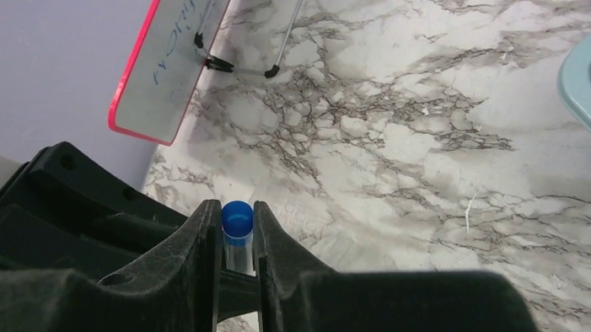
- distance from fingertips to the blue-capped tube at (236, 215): 0.6 inches
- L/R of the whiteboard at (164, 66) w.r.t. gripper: left
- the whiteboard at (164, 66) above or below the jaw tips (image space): above
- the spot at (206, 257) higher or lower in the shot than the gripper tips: lower
